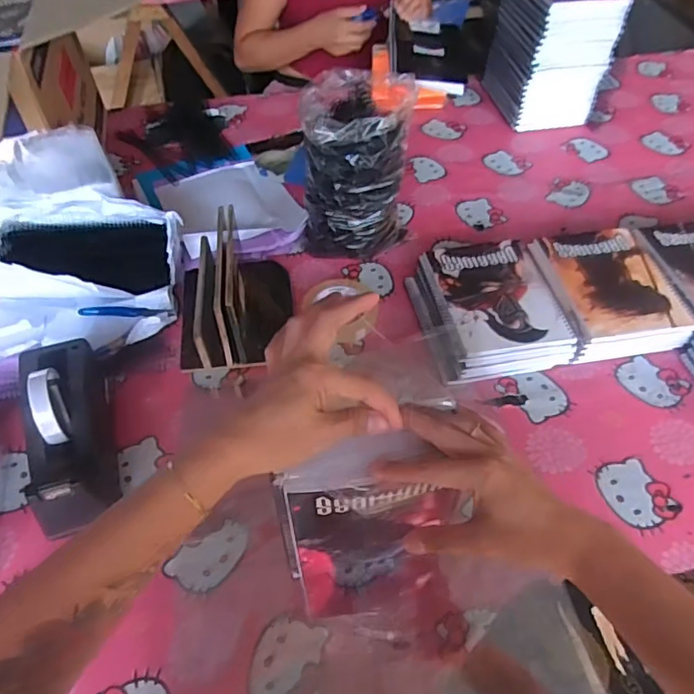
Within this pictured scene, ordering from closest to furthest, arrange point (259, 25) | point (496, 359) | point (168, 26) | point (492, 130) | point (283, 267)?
1. point (496, 359)
2. point (283, 267)
3. point (492, 130)
4. point (259, 25)
5. point (168, 26)

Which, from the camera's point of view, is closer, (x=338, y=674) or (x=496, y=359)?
(x=338, y=674)

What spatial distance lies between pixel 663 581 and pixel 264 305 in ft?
1.93

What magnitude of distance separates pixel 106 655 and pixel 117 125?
3.354 ft

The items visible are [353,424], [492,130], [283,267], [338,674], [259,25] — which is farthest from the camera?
[259,25]

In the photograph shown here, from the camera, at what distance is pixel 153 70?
241.1 cm

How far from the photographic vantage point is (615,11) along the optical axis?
1.01 meters

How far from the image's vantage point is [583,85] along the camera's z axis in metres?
1.10

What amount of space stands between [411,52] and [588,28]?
0.33m

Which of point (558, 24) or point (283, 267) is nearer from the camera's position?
point (283, 267)

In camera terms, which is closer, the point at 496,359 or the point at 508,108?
the point at 496,359

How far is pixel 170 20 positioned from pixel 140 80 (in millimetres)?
281

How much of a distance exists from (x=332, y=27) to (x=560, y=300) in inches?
32.11

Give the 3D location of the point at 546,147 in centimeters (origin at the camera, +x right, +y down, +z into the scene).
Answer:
(39.2, -39.2, 111.5)

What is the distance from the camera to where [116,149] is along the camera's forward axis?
1119 mm

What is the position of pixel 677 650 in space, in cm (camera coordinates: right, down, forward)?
(20.0, 18.4, 34.5)

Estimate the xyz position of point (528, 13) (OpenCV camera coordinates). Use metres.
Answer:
(0.337, -0.618, 1.051)

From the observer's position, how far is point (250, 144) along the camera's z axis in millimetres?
1123

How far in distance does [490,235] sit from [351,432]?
62.4cm

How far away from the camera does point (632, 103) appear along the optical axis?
3.996 feet

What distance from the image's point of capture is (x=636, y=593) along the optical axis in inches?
14.09

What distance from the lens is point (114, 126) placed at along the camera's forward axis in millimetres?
1176

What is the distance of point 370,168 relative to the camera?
2.404 ft
